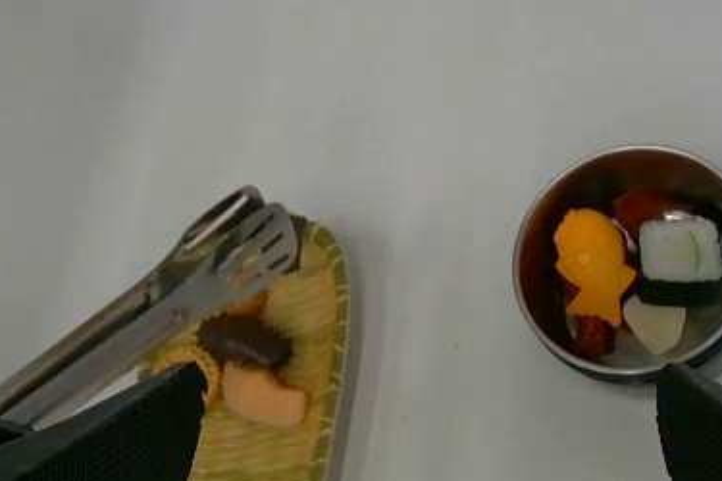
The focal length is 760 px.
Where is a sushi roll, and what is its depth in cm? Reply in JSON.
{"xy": [680, 247], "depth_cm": 38.3}
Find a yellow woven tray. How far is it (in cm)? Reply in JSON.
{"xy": [257, 474], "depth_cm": 46.4}
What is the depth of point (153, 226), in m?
0.612
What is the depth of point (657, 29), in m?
0.473
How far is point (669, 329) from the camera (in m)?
0.386
